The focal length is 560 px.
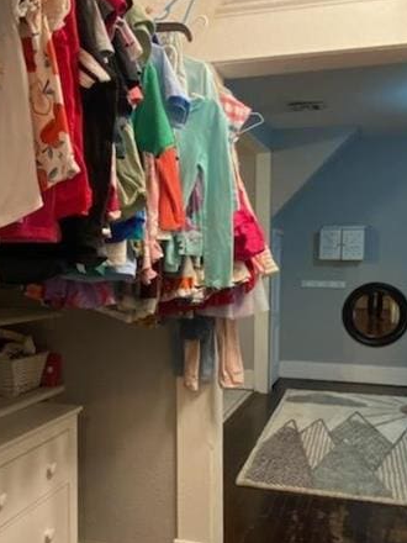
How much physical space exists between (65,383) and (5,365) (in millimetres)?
379

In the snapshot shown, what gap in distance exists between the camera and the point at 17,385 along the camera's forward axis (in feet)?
6.39

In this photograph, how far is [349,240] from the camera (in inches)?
234

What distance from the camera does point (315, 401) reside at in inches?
201

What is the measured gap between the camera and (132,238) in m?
1.21

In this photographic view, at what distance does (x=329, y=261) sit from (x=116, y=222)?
16.8 ft

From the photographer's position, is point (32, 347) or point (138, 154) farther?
point (32, 347)

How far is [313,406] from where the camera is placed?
4.95 metres

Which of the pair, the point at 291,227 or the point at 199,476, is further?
the point at 291,227

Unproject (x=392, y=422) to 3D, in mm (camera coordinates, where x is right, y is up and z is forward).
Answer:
(1555, -1243, 4517)

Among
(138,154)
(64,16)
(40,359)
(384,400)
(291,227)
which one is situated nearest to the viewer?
(64,16)

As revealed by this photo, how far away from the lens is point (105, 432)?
2.21 m

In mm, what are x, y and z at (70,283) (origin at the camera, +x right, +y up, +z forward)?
(-334, -32, 1425)

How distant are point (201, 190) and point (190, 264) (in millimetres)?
225

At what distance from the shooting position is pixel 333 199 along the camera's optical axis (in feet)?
19.9

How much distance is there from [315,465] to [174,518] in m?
1.68

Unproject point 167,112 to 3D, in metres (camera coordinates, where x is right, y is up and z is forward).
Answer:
(-0.09, 0.37, 1.37)

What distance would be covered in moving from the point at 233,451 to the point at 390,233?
319 cm

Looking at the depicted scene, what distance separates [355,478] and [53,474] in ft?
7.25

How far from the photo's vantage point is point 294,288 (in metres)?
6.20

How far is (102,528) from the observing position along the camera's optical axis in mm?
2217

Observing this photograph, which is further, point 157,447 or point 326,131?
point 326,131

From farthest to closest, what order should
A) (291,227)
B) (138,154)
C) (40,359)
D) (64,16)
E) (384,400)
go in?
(291,227) > (384,400) > (40,359) > (138,154) > (64,16)
